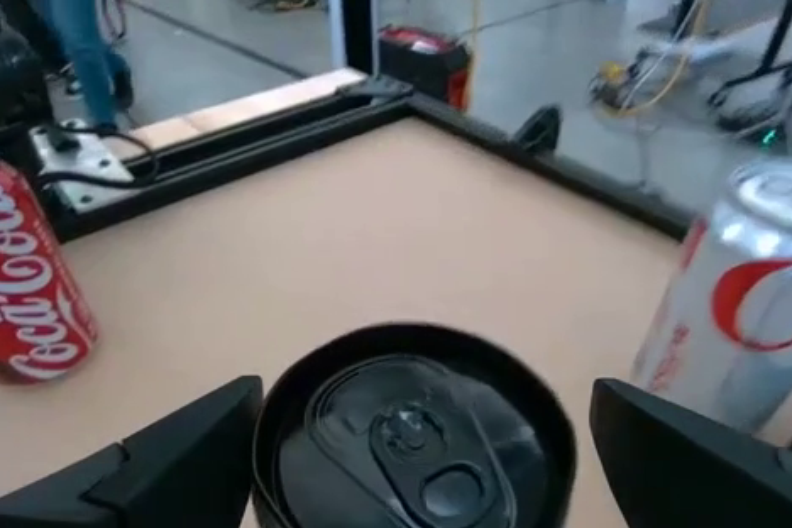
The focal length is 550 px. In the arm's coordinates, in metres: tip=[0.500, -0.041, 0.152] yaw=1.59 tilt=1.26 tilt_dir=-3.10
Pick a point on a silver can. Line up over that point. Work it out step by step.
Silver can: pixel (415, 462)
Going straight down, the gripper lands at: (430, 399)
Error right in the picture ≈ -0.004 m
Error up in the picture ≈ -0.018 m
Picture right, in the arm's axes = (cos(yaw), sin(yaw)) = (cos(1.59), sin(1.59)) = (-0.019, 1.000)
Picture up, in the arm's axes = (-sin(yaw), cos(yaw)) = (-1.000, -0.019)
Move = error right * picture right + error up * picture up = -0.004 * (-0.019, 1.000) + (-0.018) * (-1.000, -0.019) = (0.018, -0.004) m
New position = tip + move = (0.500, -0.041) + (0.018, -0.004) = (0.518, -0.045) m
Distance to move = sqrt(0.018^2 + (-0.004)^2) = 0.018 m
Lined up before the move (within 0.02 m)? 0.018 < 0.02, so yes
